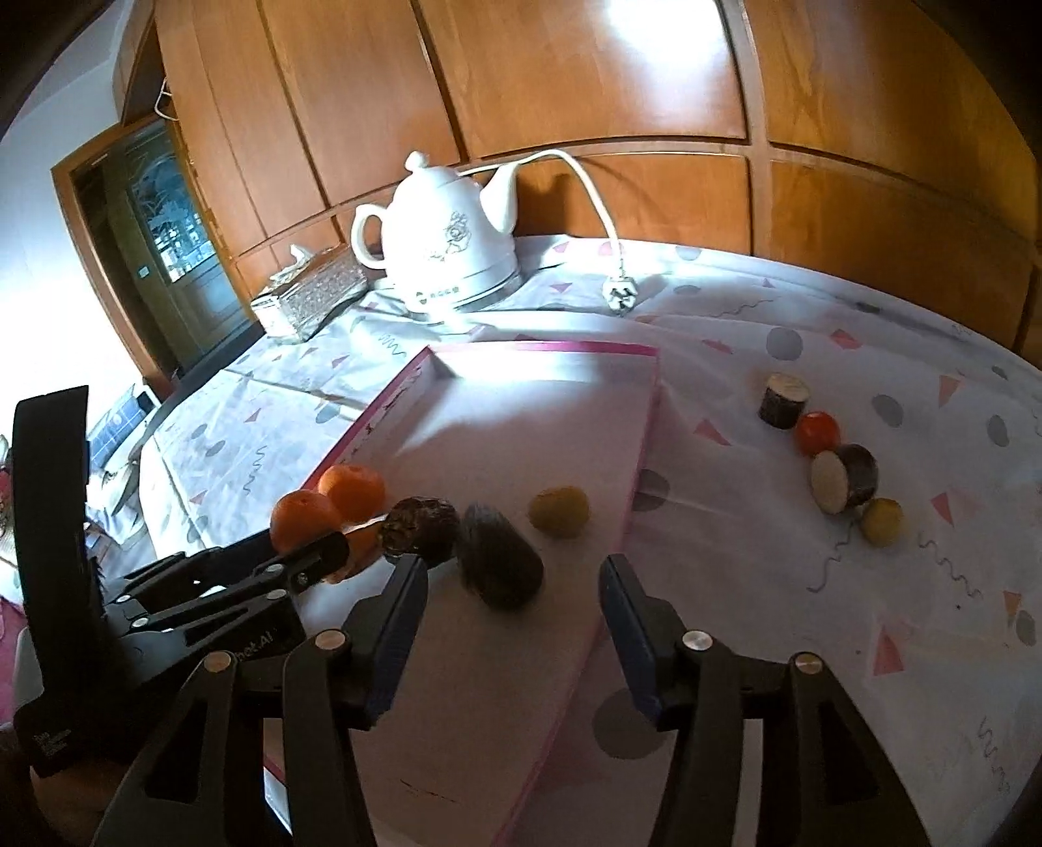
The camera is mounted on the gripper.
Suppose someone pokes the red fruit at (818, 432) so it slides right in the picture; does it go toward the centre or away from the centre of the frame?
Away from the centre.
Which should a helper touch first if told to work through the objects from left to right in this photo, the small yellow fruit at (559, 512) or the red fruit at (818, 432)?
The small yellow fruit.
